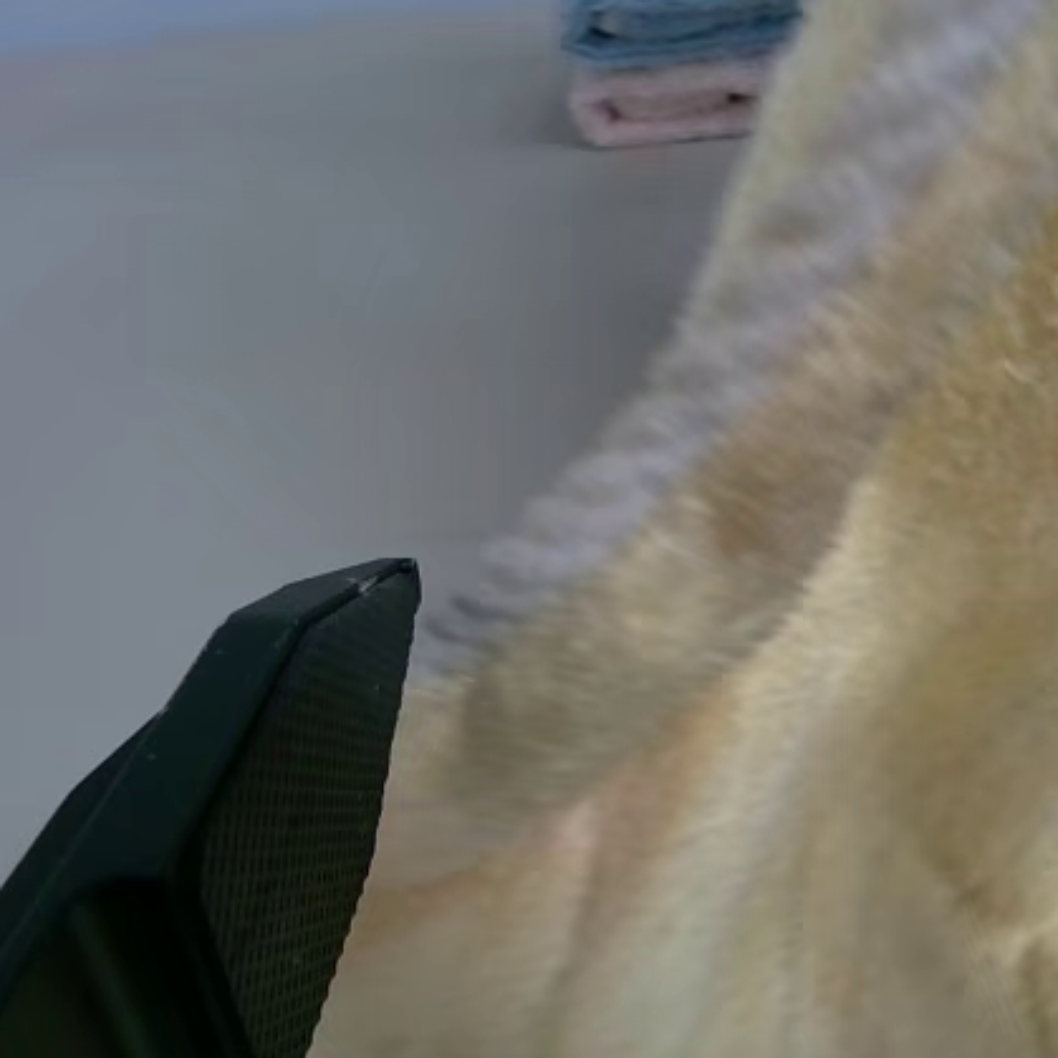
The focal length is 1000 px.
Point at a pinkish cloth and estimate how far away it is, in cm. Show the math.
Location: (695, 102)
Endpoints: (669, 67), (672, 141)
Span in pixels = sqrt((672 - 669)^2 + (141 - 67)^2) = 74 px
True span: about 2.5 cm
Distance from the camera = focal length * true span / span in pixels = 1000 * 2.5 / 74 = 33.8 cm
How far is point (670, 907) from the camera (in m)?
0.142
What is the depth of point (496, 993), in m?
0.137
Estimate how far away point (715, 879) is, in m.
0.143
